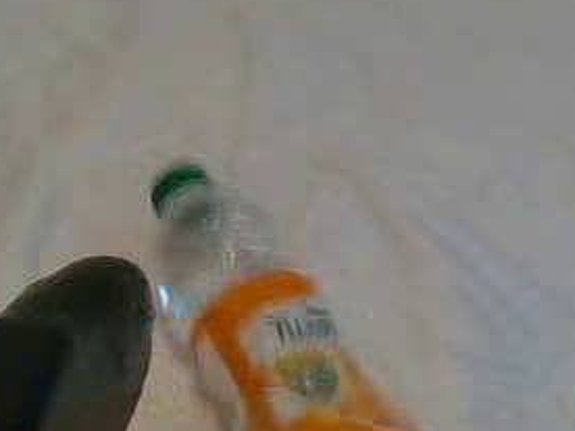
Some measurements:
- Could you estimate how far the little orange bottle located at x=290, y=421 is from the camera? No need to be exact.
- About 28 centimetres.
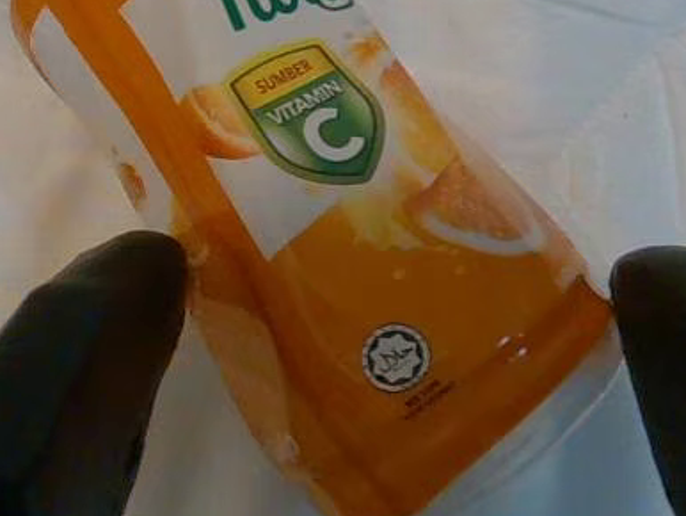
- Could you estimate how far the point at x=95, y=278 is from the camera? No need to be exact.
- About 8 centimetres.
